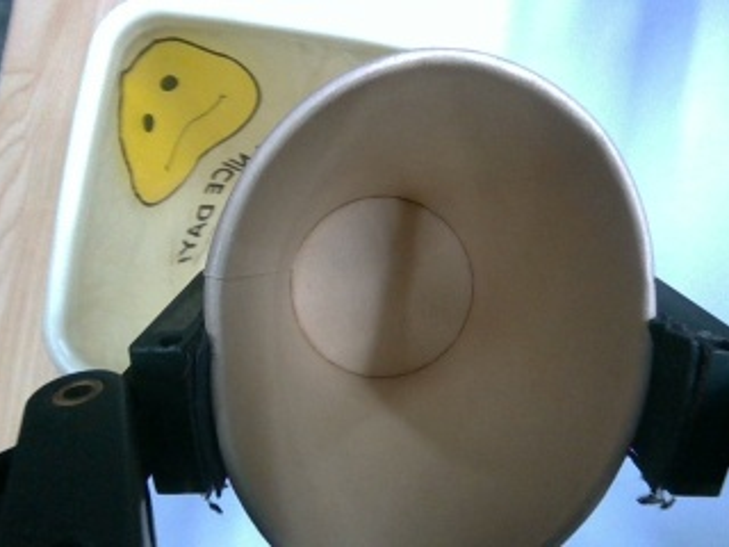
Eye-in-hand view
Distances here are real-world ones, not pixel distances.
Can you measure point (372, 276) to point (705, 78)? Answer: 34.3 cm
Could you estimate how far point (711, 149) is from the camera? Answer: 34.3 cm
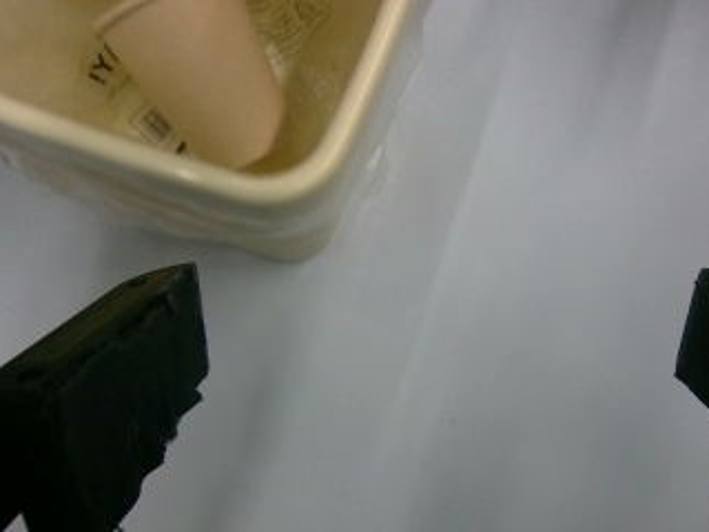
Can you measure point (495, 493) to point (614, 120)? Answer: 25.4 cm
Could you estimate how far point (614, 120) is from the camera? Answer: 31.4 cm
